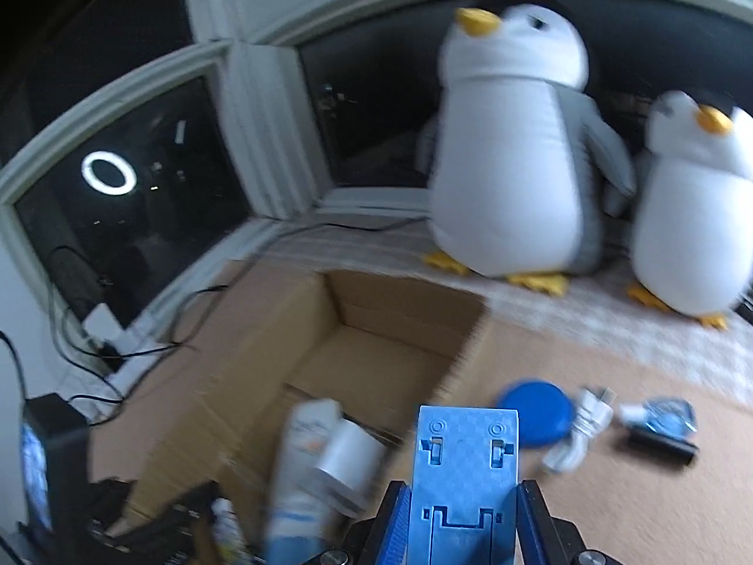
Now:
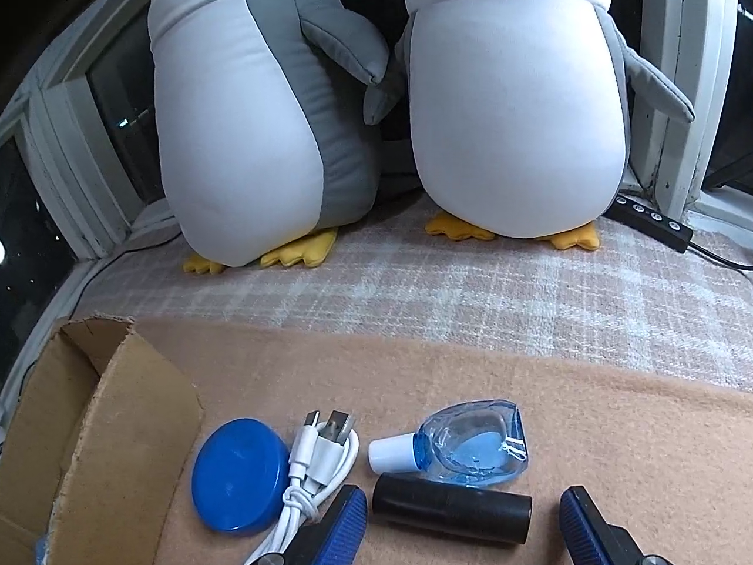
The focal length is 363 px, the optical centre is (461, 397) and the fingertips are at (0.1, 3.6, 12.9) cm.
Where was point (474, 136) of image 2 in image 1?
[680, 253]
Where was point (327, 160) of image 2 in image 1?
[583, 230]
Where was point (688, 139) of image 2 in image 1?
out of view
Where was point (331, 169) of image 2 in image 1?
[586, 237]
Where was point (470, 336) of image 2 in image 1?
[659, 365]
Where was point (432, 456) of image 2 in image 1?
[652, 420]
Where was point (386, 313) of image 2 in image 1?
[610, 340]
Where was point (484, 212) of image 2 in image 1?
[670, 295]
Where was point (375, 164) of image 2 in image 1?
[603, 240]
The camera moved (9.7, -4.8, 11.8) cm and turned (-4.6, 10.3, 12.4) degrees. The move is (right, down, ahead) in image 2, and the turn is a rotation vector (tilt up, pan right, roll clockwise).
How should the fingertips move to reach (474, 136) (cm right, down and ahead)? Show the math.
Match in image 1: (680, 253)
Lens distortion: too large to triangulate
Depth ≈ 13.8 cm
Right of the camera ≈ 0.6 cm
Down from the camera ≈ -12.2 cm
Offset = (right, down, depth) - fingertips = (0.6, -12.2, 13.8) - (0.1, 3.6, 12.9) = (0.5, -15.8, 0.9) cm
Between the fingers? no
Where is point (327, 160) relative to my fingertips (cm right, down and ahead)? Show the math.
Match in image 1: (583, 230)
Lens distortion: too large to triangulate
Depth ≈ 16.8 cm
Right of the camera ≈ -7.8 cm
Down from the camera ≈ -13.8 cm
Offset = (right, down, depth) - fingertips = (-7.8, -13.8, 16.8) - (0.1, 3.6, 12.9) = (-7.9, -17.4, 3.9) cm
Between the fingers? no
